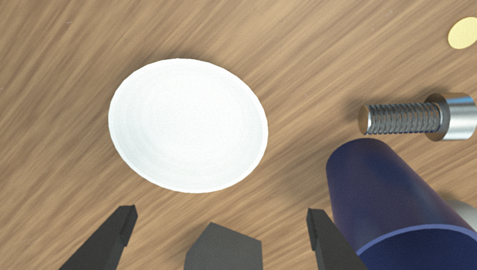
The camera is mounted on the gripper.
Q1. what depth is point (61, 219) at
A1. 27.3 cm

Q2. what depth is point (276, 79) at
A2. 19.7 cm

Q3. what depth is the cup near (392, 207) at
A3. 15.6 cm

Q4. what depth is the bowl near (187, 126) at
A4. 21.2 cm

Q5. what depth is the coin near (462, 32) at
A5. 17.7 cm

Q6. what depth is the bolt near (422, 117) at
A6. 18.4 cm

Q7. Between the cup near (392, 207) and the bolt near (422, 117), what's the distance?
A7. 6.5 cm

